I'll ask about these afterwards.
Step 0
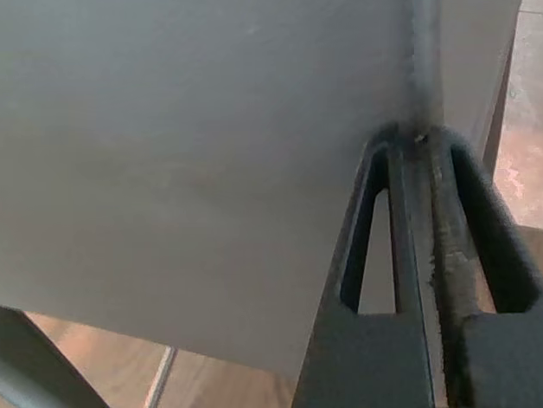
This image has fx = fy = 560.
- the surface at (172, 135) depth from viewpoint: 15.3 centimetres.
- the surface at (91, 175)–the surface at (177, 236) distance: 3.3 centimetres.
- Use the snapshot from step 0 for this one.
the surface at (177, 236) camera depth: 19.5 centimetres.
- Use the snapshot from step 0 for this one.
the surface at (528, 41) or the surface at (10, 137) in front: The surface at (10, 137).
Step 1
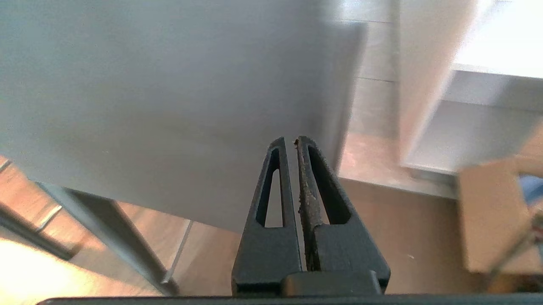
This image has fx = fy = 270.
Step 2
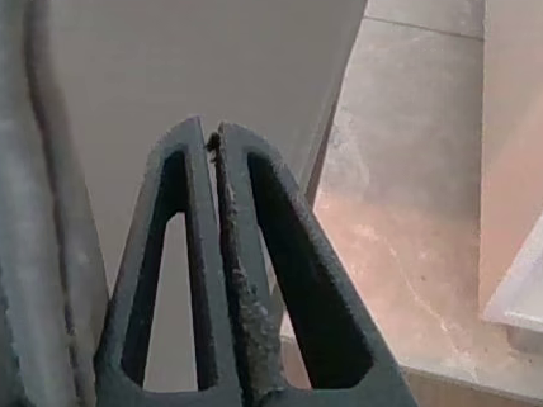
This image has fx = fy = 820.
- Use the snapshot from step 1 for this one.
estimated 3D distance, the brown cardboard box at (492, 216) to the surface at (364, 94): 71.7 centimetres.
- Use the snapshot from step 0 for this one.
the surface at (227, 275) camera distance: 20.7 centimetres.
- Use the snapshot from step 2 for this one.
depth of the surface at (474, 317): 96.2 centimetres.
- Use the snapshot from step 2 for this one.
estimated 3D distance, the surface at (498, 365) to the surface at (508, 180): 21.8 centimetres.
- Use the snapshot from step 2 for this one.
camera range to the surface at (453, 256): 101.5 centimetres.
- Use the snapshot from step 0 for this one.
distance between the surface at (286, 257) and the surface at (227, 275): 3.4 centimetres.
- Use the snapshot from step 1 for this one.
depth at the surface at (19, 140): 26.3 centimetres.
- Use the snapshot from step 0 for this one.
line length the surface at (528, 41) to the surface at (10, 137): 120.0 centimetres.
